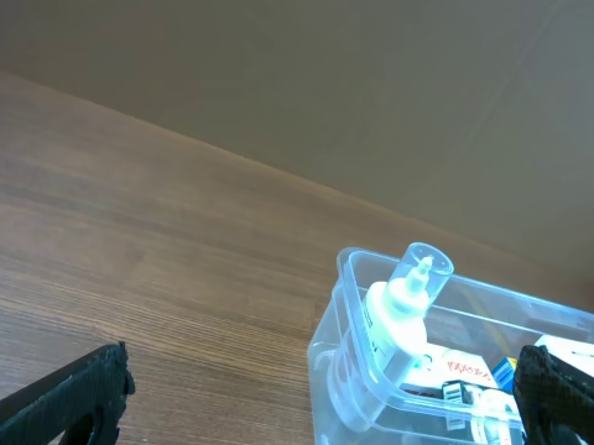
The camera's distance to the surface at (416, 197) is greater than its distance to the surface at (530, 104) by nine centimetres.
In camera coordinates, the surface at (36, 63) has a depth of fifty-five centimetres.
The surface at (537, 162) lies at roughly fifty-nine centimetres from the camera.
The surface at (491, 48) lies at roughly fifty-one centimetres from the camera.
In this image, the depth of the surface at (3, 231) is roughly thirty-three centimetres.
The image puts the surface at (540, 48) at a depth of fifty centimetres.
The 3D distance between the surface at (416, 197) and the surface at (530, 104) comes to twenty-one centimetres.
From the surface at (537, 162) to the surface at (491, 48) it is twenty centimetres.
